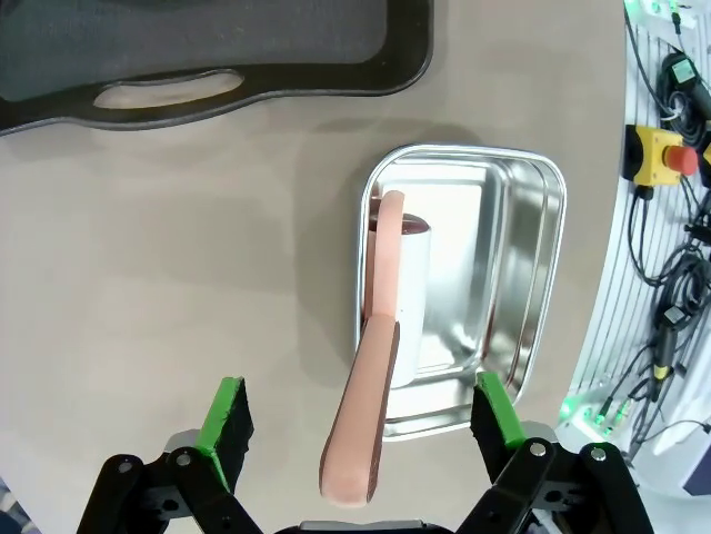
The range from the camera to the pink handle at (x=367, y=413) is 14 centimeters.
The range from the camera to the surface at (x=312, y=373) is 28 centimeters.
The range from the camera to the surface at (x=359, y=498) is 12 centimeters.
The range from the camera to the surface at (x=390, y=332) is 19 centimeters.
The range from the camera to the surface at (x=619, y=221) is 50 centimeters.
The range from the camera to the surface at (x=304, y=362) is 28 centimeters.
